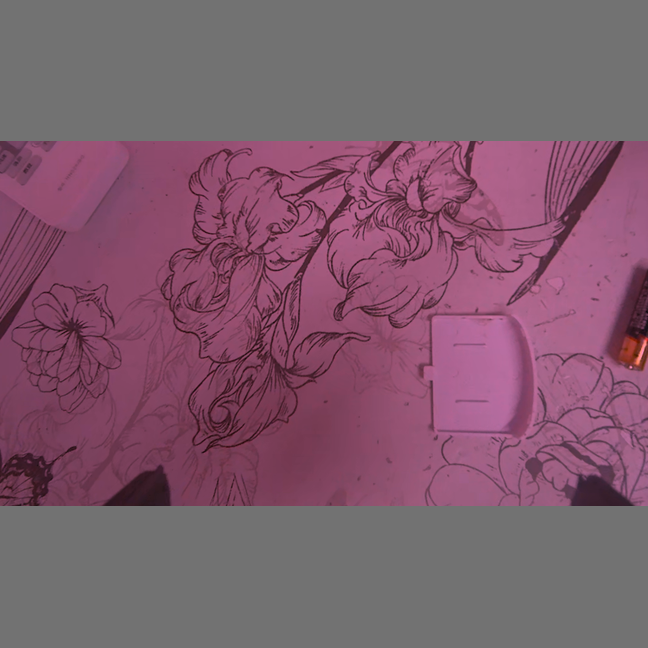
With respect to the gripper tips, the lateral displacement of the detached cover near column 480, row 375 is 2.0 inches to the right.
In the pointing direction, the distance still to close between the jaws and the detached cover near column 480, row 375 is 3.2 inches.
